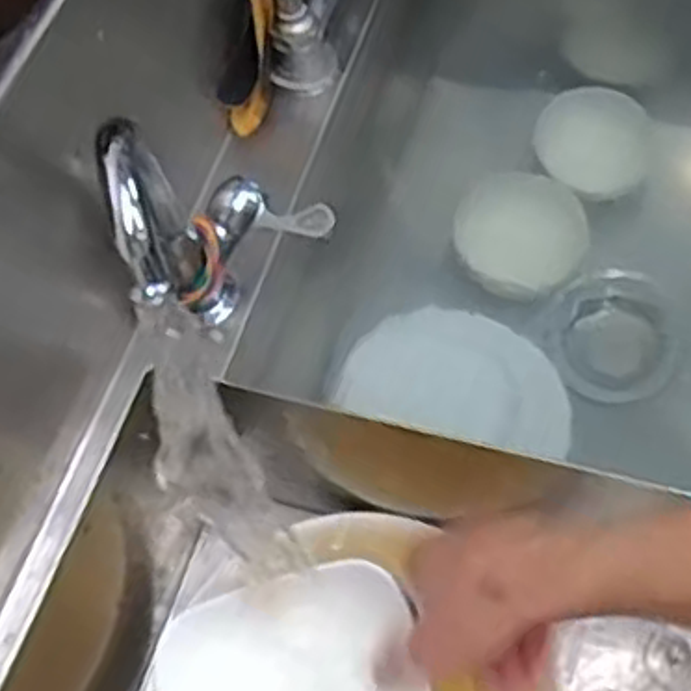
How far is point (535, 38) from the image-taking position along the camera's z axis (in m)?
0.897

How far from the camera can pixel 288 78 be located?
2.355ft

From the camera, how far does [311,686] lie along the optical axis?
1.968 feet

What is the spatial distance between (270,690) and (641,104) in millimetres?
582

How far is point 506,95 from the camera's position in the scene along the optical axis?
3.161 feet

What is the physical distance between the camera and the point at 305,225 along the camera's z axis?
59.8 cm

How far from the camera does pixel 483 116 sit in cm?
98.1

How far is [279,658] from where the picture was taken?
60.7 cm

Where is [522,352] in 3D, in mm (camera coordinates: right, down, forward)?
(146, 4, 849)

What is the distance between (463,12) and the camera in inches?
34.77

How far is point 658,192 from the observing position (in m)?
0.942

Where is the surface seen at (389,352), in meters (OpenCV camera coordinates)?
(0.036, 0.004, 0.830)

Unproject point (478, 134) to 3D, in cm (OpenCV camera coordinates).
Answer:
(13.0, -20.6, 99.4)
